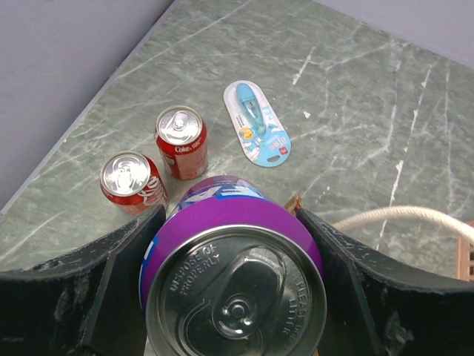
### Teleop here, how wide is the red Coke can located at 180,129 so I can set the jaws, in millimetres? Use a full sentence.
The real-world width of the red Coke can located at 180,129 is close to 59 mm.

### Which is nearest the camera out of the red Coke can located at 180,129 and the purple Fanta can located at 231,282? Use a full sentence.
Out of the red Coke can located at 180,129 and the purple Fanta can located at 231,282, closest to the camera is the purple Fanta can.

